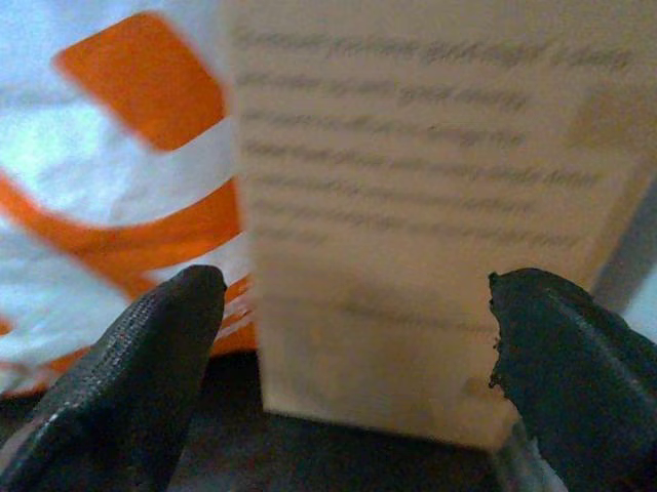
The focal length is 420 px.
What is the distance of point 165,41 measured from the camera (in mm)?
186

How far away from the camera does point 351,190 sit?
7.29 inches

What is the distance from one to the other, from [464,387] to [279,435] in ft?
0.450

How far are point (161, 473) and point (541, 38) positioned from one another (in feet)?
0.535

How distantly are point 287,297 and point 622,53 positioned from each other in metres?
0.181

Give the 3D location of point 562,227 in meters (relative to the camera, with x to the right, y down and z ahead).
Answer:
(0.100, -0.006, 0.177)

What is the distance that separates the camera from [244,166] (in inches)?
7.52

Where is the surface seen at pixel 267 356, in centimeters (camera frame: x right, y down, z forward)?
(-4.0, 7.5, 27.1)

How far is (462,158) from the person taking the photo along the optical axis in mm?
167

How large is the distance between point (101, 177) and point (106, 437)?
188mm

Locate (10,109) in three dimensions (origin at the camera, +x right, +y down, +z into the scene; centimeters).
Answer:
(-14.9, -6.2, 19.4)

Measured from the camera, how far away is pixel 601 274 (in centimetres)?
19.4

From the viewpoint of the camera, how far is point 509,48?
143 millimetres

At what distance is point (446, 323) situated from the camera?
0.722 feet

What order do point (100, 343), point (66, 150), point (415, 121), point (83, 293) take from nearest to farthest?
point (100, 343), point (415, 121), point (66, 150), point (83, 293)

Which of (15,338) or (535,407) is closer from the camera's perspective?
(535,407)

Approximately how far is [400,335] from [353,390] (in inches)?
2.51

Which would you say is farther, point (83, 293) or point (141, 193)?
point (83, 293)

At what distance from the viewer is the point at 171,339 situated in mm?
73

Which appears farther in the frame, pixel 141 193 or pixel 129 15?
pixel 141 193

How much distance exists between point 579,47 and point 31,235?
272 millimetres

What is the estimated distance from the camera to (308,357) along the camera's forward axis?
0.859ft

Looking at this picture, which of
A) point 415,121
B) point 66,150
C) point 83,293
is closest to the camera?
point 415,121
